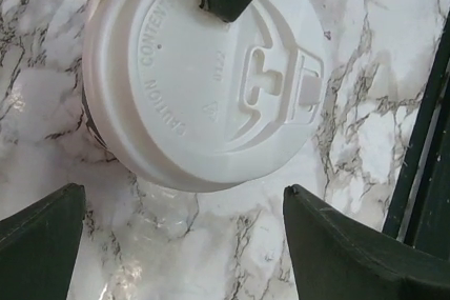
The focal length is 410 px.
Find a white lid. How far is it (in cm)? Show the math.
Position in the image: (203, 102)
Edge pixels: (86, 16), (316, 125)
Size in pixels = sqrt((316 - 86)^2 + (125 - 16)^2) = 255 px
True size: about 8.8 cm
Distance from the camera = focal length * true size / size in pixels = 410 * 8.8 / 255 = 14.1 cm
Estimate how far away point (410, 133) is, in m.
0.340
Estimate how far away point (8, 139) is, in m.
0.218
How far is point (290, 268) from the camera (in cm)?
28.0
